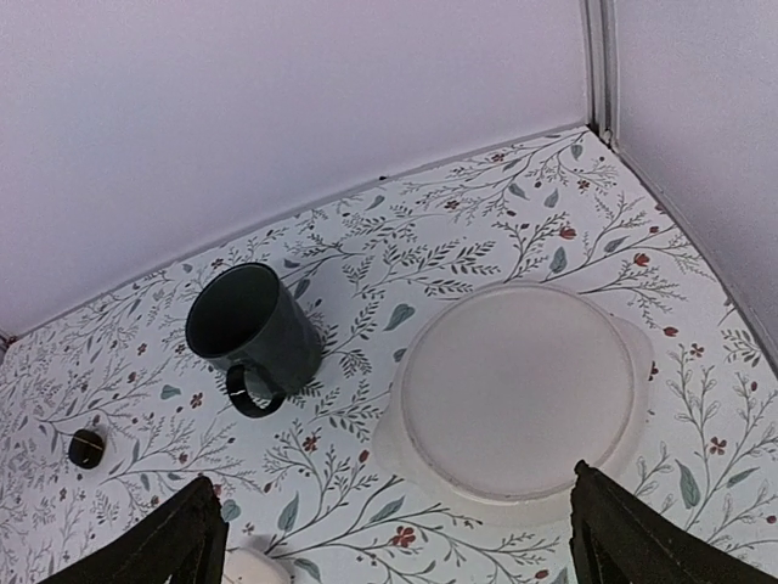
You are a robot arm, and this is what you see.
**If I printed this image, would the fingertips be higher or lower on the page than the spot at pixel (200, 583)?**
Higher.

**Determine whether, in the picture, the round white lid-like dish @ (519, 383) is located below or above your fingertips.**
Above.

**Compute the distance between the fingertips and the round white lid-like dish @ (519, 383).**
0.187m.

